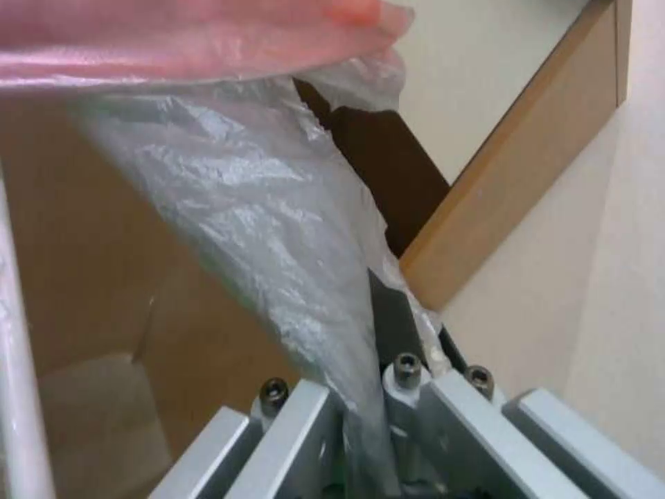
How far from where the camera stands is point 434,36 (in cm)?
31.8

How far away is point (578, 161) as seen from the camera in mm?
512

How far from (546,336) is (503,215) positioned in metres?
0.204

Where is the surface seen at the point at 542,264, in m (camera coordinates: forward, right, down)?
(0.549, 0.343, 0.015)

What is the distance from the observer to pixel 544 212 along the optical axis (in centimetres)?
54.4

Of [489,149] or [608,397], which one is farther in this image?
[608,397]

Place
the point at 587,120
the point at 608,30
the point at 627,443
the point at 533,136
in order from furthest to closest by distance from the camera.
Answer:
the point at 627,443
the point at 587,120
the point at 533,136
the point at 608,30

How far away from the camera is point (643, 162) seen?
46.4 cm

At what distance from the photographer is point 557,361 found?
0.539 meters

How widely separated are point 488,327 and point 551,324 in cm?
10.0

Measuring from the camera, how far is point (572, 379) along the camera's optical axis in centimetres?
52.7

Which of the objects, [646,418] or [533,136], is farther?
[646,418]

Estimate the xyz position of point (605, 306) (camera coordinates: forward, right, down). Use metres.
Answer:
(0.496, 0.406, 0.061)

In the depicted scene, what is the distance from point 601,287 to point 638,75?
228mm

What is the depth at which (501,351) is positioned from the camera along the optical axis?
0.596m

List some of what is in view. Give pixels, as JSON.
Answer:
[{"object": "bag", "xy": [278, 229]}]

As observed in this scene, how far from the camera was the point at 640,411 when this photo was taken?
475 mm

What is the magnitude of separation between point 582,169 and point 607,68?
8.56 inches
